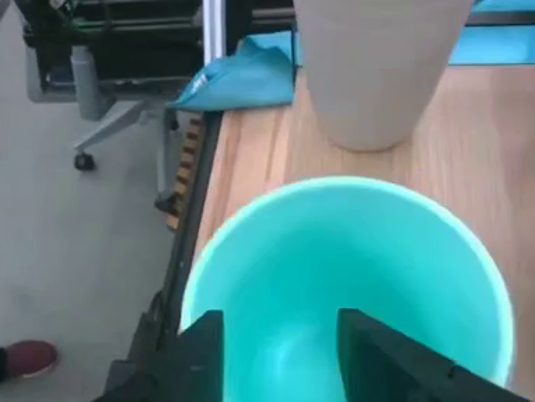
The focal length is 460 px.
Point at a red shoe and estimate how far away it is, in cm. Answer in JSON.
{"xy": [28, 360], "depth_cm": 122.4}
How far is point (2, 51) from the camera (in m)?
2.02
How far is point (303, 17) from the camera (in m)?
0.19
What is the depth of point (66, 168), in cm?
161.2
